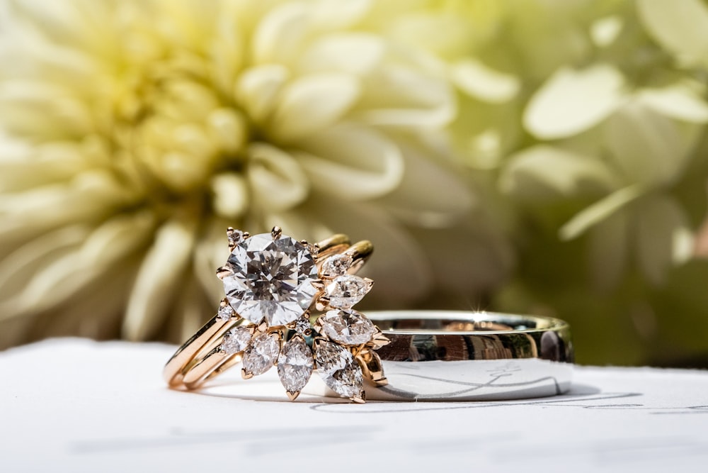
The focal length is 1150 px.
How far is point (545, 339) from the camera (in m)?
0.11
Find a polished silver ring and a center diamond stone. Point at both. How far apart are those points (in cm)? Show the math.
Polished silver ring: at (471, 356), depth ≈ 10.3 cm
Center diamond stone: at (270, 279), depth ≈ 10.3 cm
Difference in the image plane ≈ 1.9 cm
Depth difference = 10.3 - 10.3 = 0.0 cm
Straight-line distance = √(difference in the image plane² + depth difference²) = √(1.9² + 0.0²) = 1.9 cm
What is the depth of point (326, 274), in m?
0.10
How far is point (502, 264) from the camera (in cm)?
13.5
